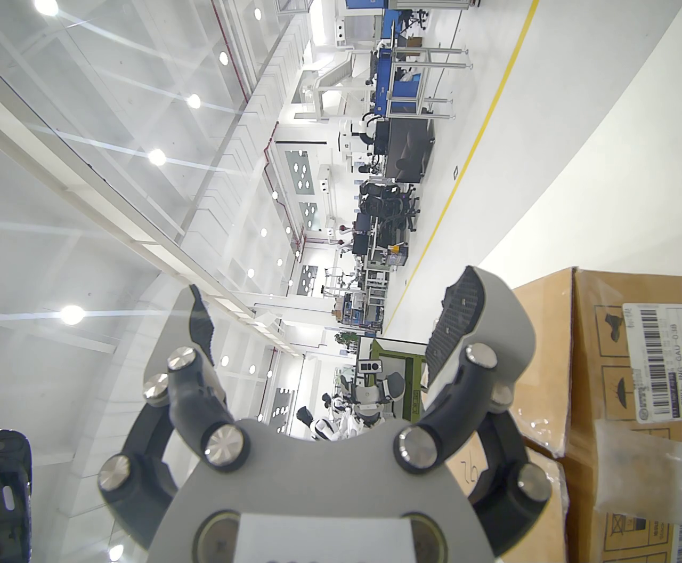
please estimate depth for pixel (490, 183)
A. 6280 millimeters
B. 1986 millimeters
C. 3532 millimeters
B.
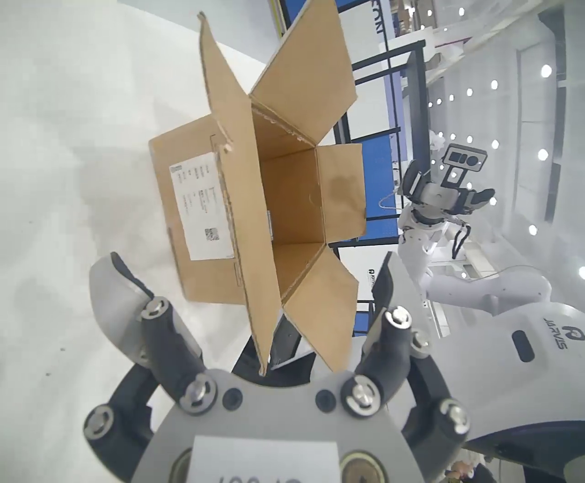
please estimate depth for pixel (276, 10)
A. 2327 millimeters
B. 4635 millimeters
A.
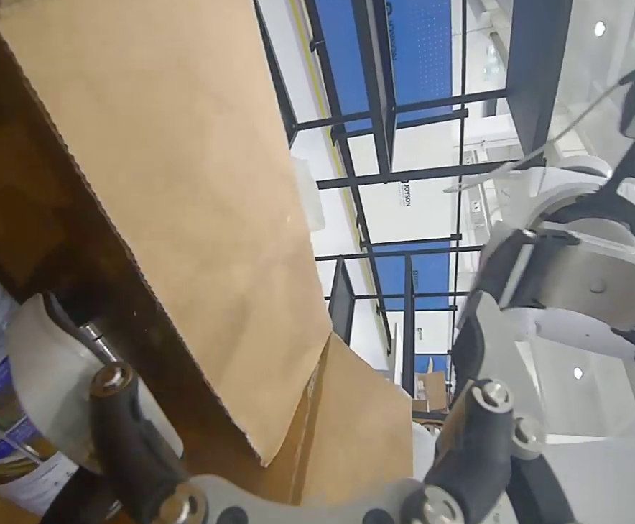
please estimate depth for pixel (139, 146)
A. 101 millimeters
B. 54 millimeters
A.
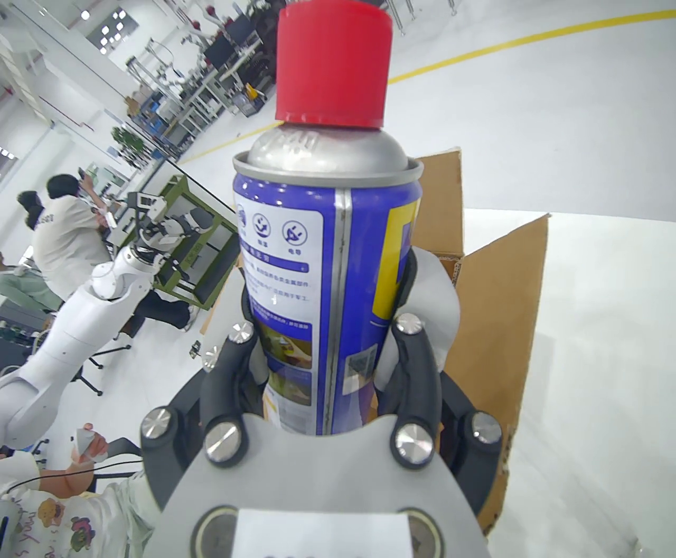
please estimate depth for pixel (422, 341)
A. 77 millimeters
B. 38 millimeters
A.
